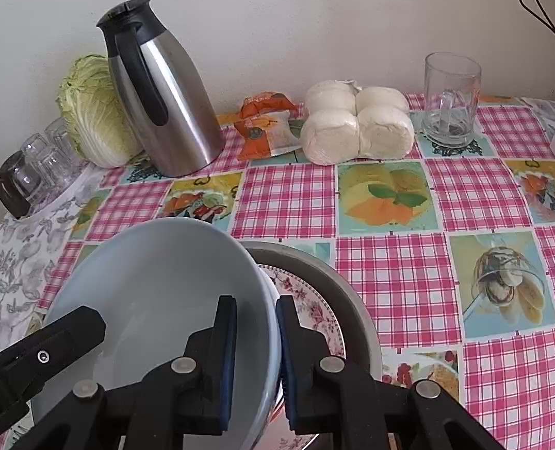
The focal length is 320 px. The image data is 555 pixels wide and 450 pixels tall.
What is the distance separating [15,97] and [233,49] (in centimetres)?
60.8

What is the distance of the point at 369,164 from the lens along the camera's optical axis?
401mm

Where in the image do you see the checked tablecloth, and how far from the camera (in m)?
(397, 272), 0.299 m

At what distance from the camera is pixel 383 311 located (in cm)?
27.7

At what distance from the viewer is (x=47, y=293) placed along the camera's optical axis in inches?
14.70

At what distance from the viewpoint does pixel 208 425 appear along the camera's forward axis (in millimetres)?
64

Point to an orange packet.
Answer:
(265,122)

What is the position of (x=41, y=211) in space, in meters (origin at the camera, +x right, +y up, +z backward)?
(-0.464, 0.026, -0.498)

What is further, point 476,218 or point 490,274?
point 476,218

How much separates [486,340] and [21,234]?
2.500 feet

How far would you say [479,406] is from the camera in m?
0.196

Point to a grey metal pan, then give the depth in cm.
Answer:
[348,297], 23.3 cm

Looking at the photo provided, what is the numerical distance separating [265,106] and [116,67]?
0.239 meters

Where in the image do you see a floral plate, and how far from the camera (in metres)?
(306, 299), 0.250 metres

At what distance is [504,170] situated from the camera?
1.126 feet

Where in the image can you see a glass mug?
[452, 101]

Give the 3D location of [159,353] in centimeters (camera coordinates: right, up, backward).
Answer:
(-5.5, -6.1, -13.3)

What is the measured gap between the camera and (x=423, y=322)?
0.261 metres

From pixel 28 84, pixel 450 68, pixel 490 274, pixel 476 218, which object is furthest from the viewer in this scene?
pixel 28 84

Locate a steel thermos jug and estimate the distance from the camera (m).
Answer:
(159, 96), 0.337 m

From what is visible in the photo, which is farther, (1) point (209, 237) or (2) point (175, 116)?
(2) point (175, 116)

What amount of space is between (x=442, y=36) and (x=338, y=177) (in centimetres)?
35.0

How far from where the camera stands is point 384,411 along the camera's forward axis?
0.068 m
